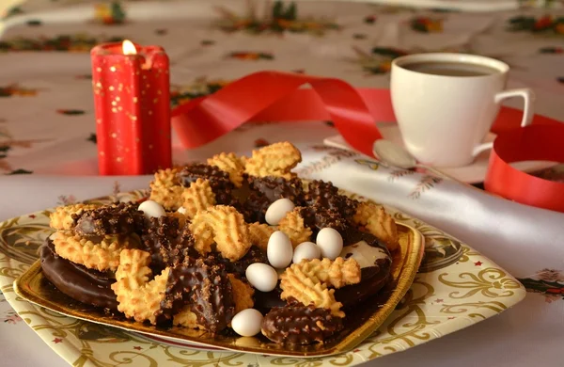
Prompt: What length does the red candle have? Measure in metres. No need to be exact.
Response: 0.10 m

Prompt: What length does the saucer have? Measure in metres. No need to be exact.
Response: 0.17 m

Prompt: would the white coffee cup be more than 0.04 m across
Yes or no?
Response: Yes

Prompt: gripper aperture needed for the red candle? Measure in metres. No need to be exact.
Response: 0.05 m

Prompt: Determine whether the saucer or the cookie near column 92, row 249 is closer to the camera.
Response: The cookie

